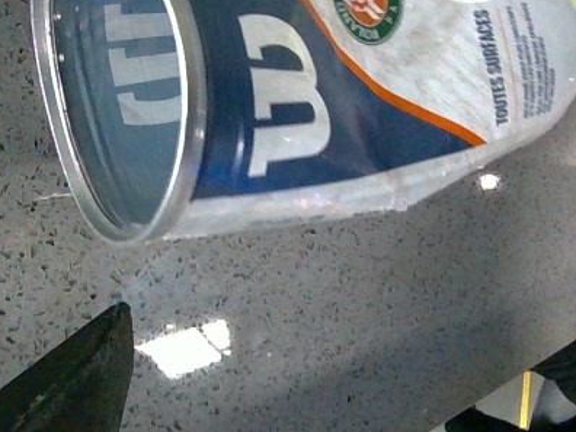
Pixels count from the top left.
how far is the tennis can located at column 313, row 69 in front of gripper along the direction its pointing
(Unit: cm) 5.2
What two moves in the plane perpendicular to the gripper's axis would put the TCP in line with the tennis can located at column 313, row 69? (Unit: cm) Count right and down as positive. (-0.9, -3.1)
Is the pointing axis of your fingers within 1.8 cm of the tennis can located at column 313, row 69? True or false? false
